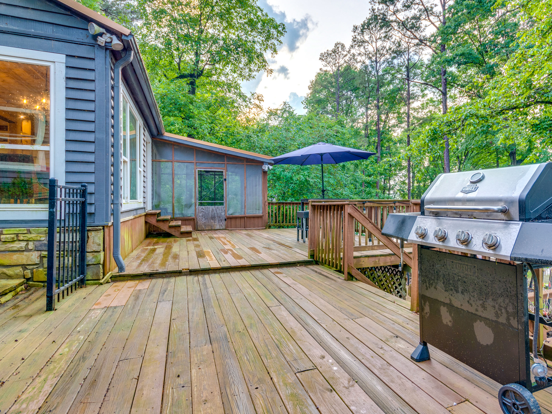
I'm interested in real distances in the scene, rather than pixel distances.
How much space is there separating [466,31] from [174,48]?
1251 centimetres

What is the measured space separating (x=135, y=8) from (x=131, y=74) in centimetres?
1221

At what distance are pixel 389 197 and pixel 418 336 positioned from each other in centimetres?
1524

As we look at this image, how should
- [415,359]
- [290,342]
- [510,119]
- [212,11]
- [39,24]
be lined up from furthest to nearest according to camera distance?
[212,11] → [510,119] → [39,24] → [290,342] → [415,359]

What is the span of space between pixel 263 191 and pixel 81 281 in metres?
6.31

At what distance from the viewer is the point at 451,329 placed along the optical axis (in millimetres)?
1485

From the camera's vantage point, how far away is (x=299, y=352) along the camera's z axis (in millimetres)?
1919

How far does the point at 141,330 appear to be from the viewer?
7.89 feet

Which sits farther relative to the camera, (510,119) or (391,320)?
(510,119)

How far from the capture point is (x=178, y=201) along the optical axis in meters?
8.83

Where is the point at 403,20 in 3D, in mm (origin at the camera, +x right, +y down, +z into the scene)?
(5808, -8381, 11824)

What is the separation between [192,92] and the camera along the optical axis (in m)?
14.0

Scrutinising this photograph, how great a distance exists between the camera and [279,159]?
6952 millimetres

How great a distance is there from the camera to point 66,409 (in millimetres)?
1513

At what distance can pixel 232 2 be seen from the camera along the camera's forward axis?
13519 millimetres

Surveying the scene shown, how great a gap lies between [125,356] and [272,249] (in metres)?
3.52

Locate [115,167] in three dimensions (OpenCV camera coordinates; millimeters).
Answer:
(-1984, -507, 3877)

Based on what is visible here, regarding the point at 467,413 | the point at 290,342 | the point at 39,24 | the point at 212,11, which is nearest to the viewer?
the point at 467,413

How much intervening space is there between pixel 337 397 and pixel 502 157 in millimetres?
15434

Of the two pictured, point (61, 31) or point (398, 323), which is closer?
point (398, 323)

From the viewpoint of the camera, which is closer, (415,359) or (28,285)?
(415,359)

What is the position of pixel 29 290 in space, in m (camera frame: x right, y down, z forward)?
(-2.61, 0.89, 3.47)

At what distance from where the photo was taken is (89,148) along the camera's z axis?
143 inches
